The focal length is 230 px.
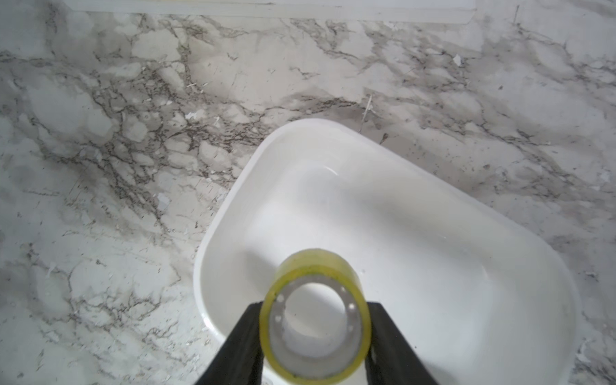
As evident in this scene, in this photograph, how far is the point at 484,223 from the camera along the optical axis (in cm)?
16.7

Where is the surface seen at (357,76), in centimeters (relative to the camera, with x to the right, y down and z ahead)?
(5.3, -11.7, 24.5)

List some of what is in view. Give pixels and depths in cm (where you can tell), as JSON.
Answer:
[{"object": "storage box", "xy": [423, 233], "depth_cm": 21.5}, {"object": "transparent tape", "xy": [316, 265]}]

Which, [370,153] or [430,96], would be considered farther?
[430,96]

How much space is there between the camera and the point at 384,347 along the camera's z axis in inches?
2.83

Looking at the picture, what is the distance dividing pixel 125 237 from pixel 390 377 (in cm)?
26.2

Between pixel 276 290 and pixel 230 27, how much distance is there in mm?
284

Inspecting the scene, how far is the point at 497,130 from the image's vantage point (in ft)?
0.756

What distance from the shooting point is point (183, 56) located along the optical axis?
255 millimetres

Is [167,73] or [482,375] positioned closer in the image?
[482,375]

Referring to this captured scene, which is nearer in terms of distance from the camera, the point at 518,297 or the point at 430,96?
the point at 518,297

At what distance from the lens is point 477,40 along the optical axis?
24.5 cm

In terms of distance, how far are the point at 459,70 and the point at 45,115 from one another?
0.449m

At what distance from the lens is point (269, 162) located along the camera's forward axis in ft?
0.631

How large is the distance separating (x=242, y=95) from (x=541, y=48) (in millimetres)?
324

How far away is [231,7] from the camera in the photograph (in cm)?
24.7

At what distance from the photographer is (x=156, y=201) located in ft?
0.765

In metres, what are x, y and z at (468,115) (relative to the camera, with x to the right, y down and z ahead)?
(0.165, -0.074, 0.234)
